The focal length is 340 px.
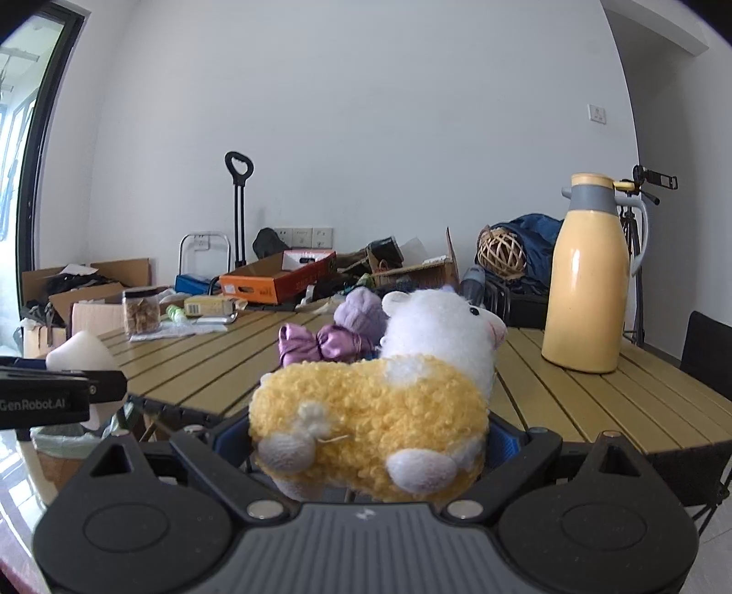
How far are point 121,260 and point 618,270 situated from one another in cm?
203.2

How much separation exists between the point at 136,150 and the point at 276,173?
0.937 metres

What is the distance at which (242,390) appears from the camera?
36.7cm

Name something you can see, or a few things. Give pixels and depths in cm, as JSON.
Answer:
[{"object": "yellow-and-white plush sheep", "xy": [380, 411], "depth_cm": 10.3}]

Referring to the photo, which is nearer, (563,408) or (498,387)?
(563,408)

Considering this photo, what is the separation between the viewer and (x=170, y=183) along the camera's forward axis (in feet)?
4.508

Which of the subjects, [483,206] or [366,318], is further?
[483,206]

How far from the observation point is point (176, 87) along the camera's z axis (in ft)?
4.072

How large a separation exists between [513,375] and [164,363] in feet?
1.646

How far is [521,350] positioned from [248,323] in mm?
553

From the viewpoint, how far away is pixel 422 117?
1.177 meters

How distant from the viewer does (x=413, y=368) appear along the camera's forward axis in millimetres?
110

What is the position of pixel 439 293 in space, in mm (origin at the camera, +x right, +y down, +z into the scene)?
(33, -17, 153)

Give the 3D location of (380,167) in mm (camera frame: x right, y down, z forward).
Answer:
(53, -649, 1247)

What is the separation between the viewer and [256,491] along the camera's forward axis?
2.47 inches

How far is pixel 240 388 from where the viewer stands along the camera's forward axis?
1.227 ft

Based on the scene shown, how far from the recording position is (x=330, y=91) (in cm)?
119.3

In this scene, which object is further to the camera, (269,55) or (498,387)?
(269,55)
